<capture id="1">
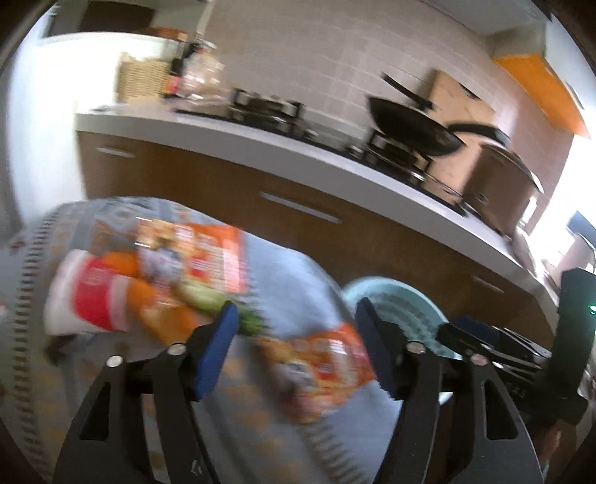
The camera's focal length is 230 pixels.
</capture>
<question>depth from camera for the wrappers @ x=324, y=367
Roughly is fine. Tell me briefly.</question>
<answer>About 0.20 metres.</answer>
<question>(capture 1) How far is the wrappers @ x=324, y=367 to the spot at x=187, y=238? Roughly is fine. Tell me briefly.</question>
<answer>Looks like 0.18 metres.</answer>
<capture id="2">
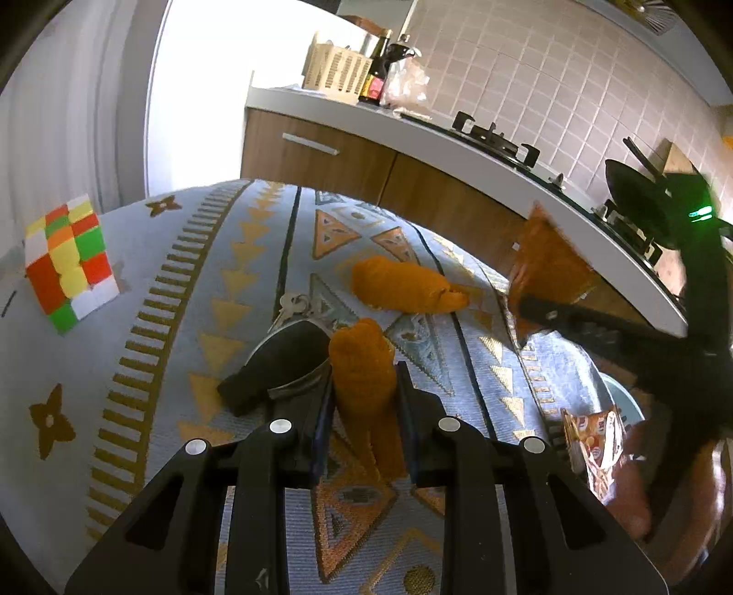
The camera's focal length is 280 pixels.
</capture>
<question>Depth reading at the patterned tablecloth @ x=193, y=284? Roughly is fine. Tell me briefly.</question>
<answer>The camera is 0.16 metres from the patterned tablecloth @ x=193, y=284.</answer>
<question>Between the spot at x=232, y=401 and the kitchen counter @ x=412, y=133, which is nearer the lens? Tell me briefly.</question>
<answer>The spot at x=232, y=401, it seems.</answer>
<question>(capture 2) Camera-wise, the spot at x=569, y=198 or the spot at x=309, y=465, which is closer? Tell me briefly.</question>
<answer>The spot at x=309, y=465 is in front.</answer>
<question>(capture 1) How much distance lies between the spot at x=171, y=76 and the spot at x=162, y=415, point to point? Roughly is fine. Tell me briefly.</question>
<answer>Somewhere around 0.92 metres.</answer>
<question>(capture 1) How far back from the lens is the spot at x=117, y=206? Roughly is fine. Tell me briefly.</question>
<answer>Looks like 0.26 metres.</answer>
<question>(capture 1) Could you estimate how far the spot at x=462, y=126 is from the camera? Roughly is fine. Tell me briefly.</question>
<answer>Approximately 0.31 metres.</answer>
